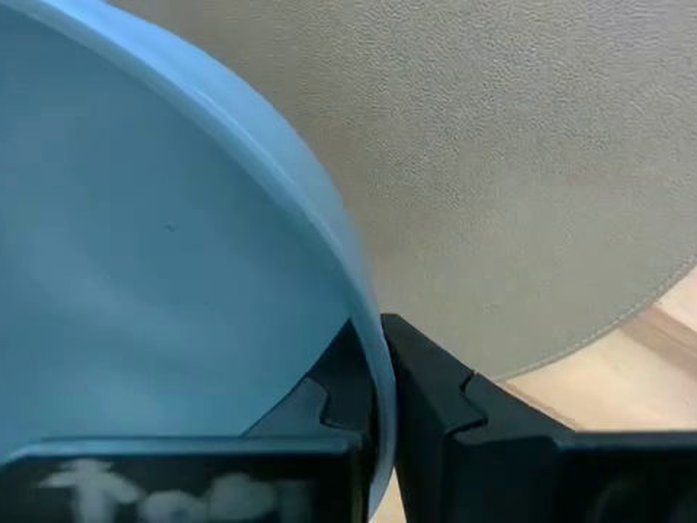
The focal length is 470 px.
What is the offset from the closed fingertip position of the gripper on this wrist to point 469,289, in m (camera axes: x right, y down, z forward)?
(0.052, -0.004, 0.127)

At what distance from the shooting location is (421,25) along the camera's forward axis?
196 mm

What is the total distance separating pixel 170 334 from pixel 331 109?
129mm

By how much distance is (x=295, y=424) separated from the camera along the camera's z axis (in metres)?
0.061

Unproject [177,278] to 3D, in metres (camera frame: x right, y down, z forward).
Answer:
(-0.049, 0.005, 0.135)

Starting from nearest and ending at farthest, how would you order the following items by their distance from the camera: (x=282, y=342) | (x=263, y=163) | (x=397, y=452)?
(x=263, y=163) → (x=397, y=452) → (x=282, y=342)

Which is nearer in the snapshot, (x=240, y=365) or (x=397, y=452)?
(x=397, y=452)

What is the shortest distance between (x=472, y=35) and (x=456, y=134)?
1.56 inches

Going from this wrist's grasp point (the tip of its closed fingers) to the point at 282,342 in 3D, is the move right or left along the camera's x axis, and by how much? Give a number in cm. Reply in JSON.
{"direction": "left", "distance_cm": 2.6}

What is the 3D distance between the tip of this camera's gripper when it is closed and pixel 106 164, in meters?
0.082

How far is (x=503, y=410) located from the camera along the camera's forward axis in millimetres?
65

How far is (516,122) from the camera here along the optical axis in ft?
0.656

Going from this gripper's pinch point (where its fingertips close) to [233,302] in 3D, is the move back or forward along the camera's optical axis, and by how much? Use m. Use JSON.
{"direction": "forward", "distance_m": 0.021}

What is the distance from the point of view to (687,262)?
0.201 meters

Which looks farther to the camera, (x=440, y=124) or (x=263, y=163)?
(x=440, y=124)

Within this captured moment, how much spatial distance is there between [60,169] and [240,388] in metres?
0.078

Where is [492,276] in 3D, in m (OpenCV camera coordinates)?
(0.070, 0.007, 0.230)

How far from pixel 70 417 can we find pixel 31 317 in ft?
0.110

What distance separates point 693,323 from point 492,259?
0.299 ft

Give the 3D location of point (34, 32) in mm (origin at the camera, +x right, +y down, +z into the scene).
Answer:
(-65, -47, 95)

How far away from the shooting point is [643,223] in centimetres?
20.1

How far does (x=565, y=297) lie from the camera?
8.79 inches

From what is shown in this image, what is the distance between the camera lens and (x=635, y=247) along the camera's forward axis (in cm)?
20.6

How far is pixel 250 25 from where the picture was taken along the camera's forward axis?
0.216m

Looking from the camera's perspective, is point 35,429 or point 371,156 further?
point 371,156

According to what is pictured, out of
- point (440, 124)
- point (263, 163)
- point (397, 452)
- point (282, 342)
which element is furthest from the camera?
point (440, 124)
